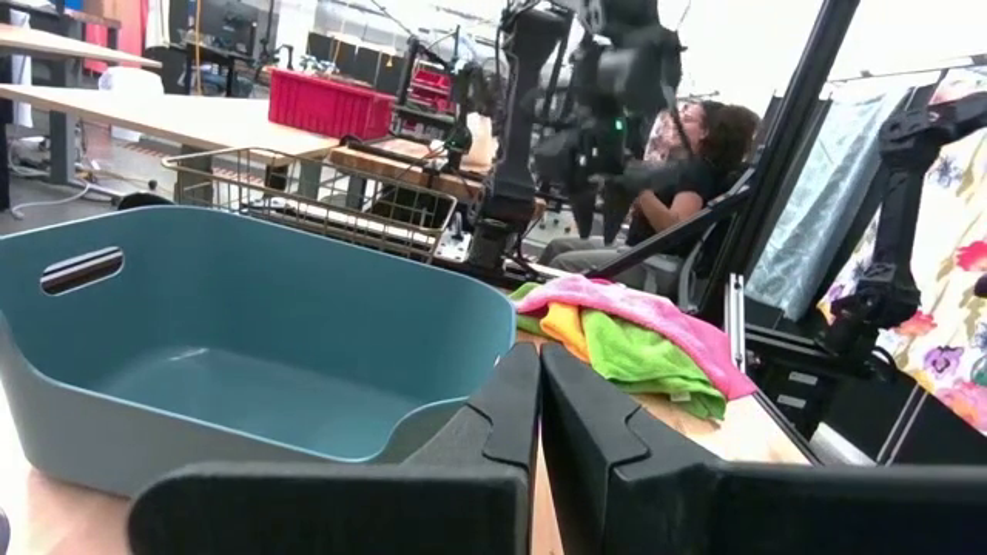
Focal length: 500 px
The forward offset of the teal tub near [232, 355] from the gripper's fingertips along the gripper's pointing direction is 27.1 cm.
To reach the teal tub near [232, 355], the hand has to go left.
